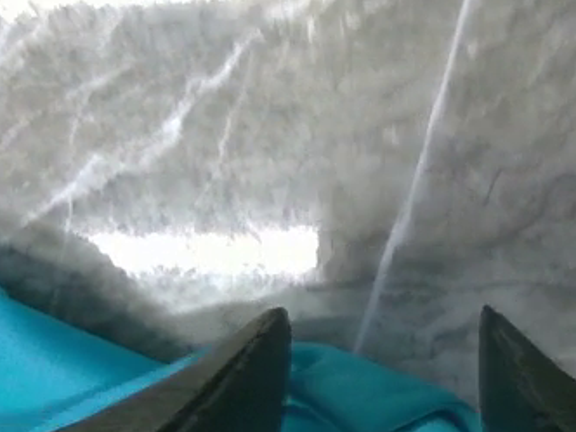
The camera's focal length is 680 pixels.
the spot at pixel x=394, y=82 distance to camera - 15.1 centimeters
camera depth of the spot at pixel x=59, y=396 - 17.7 centimeters
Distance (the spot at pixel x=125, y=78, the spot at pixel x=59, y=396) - 7.9 centimeters
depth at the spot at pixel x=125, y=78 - 16.8 centimeters
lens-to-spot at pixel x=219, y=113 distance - 16.4 centimeters
